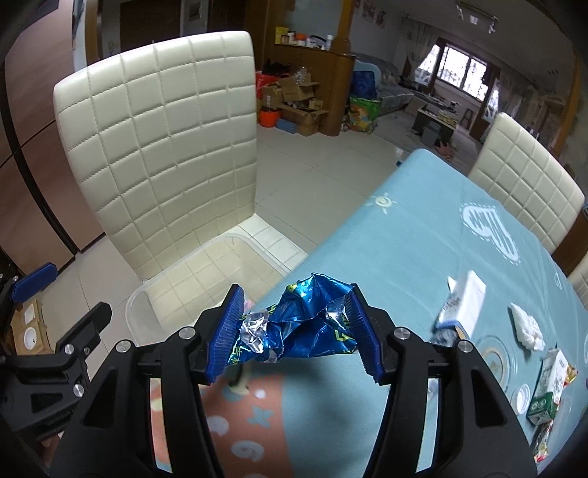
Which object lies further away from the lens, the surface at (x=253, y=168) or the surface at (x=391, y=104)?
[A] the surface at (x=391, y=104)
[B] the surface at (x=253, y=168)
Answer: [A]
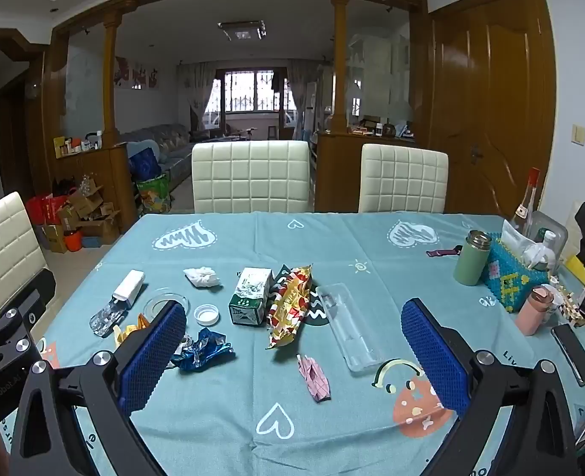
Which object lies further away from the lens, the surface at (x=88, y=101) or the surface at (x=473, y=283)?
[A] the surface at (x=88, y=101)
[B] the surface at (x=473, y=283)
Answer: [A]
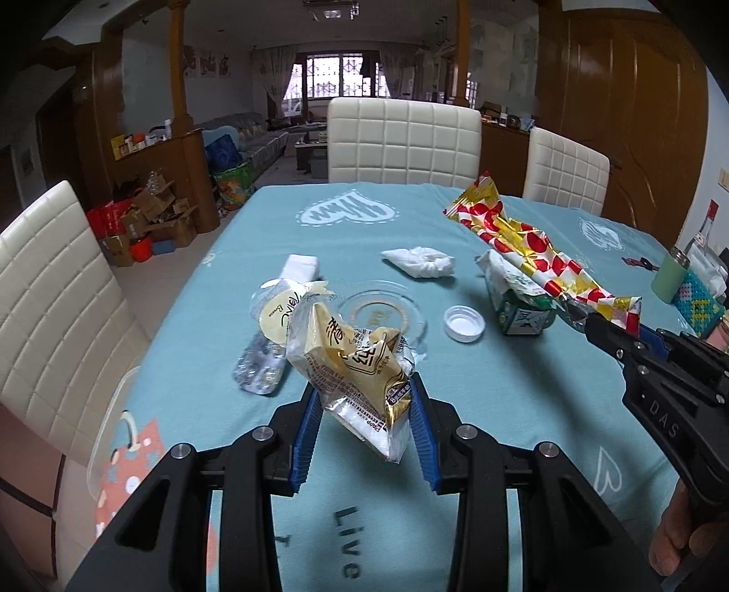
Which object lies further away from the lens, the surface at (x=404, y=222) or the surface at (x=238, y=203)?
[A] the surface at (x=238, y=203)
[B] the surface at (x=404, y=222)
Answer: [A]
